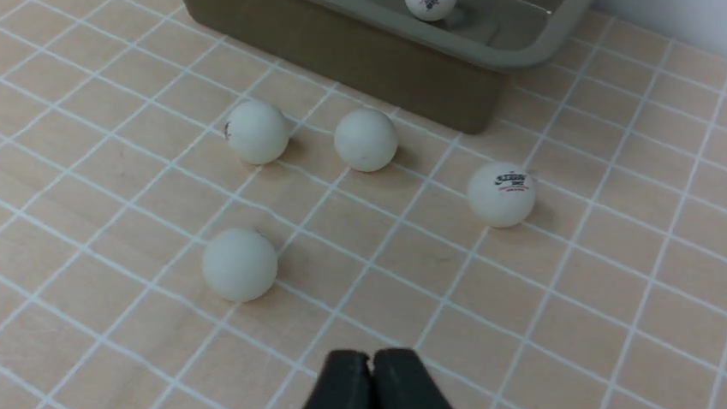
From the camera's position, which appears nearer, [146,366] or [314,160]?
[146,366]

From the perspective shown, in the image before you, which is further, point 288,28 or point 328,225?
point 288,28

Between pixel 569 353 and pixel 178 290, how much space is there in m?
0.215

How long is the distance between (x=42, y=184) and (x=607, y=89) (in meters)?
0.392

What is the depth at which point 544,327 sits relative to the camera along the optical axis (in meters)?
0.428

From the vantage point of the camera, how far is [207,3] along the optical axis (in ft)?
1.814

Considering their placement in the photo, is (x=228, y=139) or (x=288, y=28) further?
(x=288, y=28)

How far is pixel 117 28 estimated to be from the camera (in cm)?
57.1

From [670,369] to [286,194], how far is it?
0.238m

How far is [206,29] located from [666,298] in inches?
14.49

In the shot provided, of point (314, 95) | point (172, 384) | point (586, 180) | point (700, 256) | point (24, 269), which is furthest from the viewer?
point (314, 95)

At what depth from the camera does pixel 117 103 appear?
1.709 ft

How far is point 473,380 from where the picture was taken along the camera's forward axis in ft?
1.322

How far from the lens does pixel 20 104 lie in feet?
1.687

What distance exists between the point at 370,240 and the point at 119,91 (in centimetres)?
20.9

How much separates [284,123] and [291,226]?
0.220ft

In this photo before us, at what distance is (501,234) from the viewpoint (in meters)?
0.470

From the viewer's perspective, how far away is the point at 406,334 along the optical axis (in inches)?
16.50

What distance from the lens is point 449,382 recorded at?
40.1cm

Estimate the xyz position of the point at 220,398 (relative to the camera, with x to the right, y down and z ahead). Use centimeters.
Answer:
(-7.2, 9.7, 38.8)

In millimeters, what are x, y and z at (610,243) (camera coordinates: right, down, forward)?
(148, 23, 472)

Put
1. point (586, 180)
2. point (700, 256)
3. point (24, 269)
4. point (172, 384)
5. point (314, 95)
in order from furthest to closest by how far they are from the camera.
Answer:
1. point (314, 95)
2. point (586, 180)
3. point (700, 256)
4. point (24, 269)
5. point (172, 384)

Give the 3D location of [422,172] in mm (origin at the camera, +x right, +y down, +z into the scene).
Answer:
(38, -21, 500)
